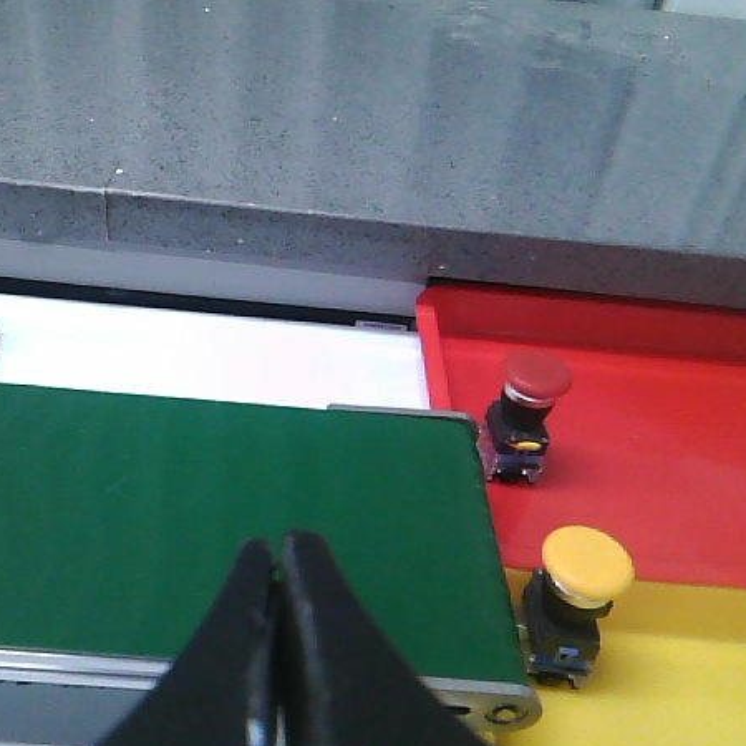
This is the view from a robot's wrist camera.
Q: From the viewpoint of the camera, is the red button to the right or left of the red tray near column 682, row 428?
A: left
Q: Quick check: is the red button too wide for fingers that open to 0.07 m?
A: No.
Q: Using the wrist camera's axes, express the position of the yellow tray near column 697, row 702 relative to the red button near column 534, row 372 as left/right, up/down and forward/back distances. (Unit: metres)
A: right by 0.055, down by 0.154, back by 0.064
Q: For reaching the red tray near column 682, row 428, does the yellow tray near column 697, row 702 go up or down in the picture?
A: up
